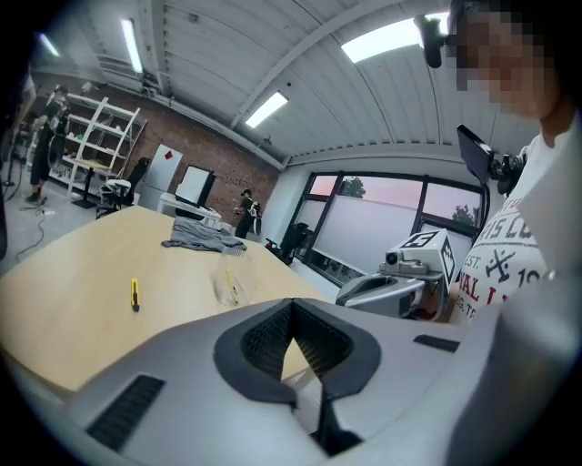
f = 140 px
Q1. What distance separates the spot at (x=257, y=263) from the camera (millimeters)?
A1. 746 mm

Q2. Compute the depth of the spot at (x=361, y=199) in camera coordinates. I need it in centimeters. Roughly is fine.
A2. 246 cm

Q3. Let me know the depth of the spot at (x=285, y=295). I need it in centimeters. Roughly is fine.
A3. 53 cm

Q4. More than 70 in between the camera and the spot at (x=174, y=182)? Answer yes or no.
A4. Yes

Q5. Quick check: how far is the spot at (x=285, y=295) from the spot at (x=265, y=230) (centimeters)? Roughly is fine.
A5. 349 cm

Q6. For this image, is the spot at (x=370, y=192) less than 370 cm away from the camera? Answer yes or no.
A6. Yes

